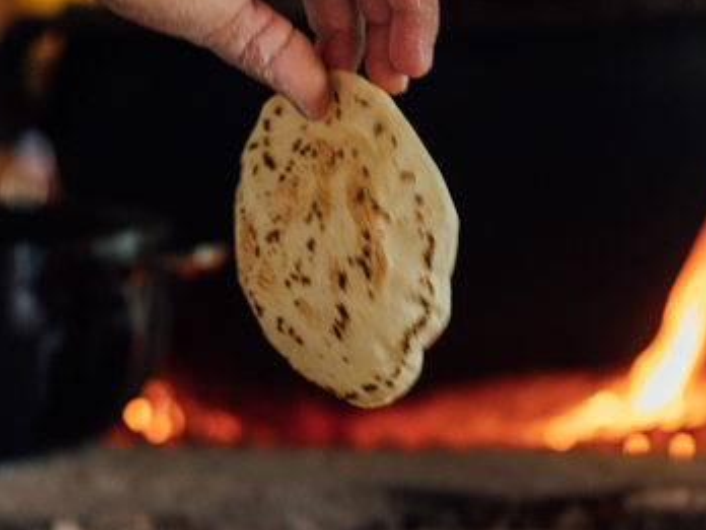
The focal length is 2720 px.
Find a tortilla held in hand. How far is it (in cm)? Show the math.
Position in the image: (347, 240)
Edge pixels: (335, 74), (372, 407)
Size in pixels = sqrt((372 - 335)**2 + (407 - 74)**2) = 335 px
True size ~ 13.8 cm
Depth = focal length * true size / size in pixels = 2720 * 13.8 / 335 = 112.0 cm
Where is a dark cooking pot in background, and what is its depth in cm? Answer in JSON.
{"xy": [500, 128], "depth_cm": 138.1}
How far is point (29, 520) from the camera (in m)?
1.25
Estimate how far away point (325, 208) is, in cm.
113.5
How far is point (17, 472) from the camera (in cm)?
132.8
